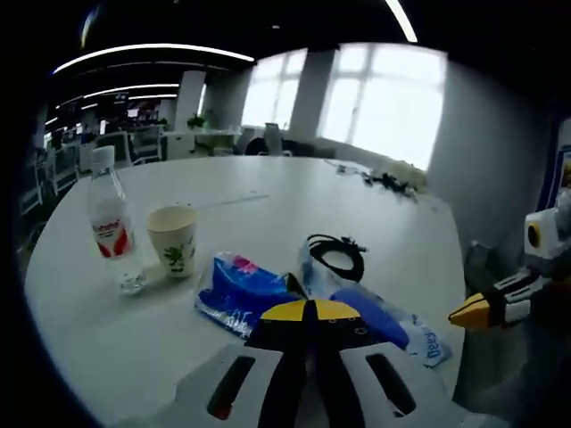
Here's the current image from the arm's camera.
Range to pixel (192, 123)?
around 9 feet
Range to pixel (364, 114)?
around 7 feet
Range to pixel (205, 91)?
around 16 feet
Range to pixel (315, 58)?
around 8 feet
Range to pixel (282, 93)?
around 10 feet
